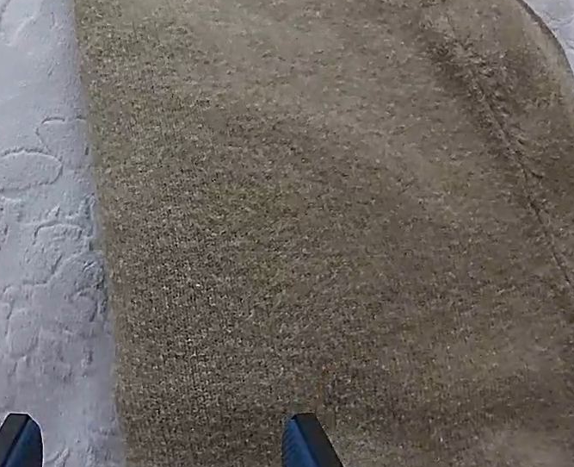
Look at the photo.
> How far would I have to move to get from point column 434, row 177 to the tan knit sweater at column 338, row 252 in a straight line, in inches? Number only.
2.5
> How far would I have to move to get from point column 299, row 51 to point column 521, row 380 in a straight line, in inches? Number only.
6.9
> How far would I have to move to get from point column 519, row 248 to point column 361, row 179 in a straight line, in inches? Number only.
3.4
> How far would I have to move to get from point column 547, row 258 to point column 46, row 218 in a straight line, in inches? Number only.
9.1
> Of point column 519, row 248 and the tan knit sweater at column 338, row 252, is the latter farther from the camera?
no
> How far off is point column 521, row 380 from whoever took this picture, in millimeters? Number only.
215
